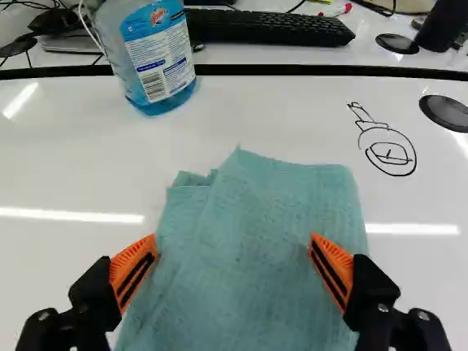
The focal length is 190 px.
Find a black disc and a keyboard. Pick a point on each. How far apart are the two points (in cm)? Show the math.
Black disc: at (395, 42), depth ≈ 39.8 cm
Keyboard: at (209, 25), depth ≈ 37.1 cm
Gap across the image ≈ 39.0 cm
Depth gap = 39.8 − 37.1 = 2.7 cm
Distance = √(gap across the image² + depth gap²) = √(39.0² + 2.7²) = 39.1 cm
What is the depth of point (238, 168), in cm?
23.0
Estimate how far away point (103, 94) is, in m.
0.307
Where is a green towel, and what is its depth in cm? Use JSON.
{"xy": [234, 306], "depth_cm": 15.6}
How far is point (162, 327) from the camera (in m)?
0.147
